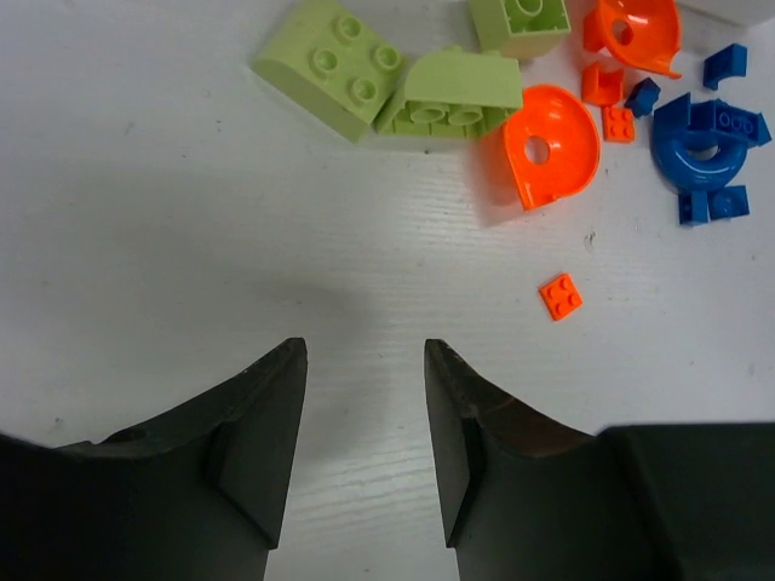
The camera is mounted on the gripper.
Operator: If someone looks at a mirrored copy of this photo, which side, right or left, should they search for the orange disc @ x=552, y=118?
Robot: left
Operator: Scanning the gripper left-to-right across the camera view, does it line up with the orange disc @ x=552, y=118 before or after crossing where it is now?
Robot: after
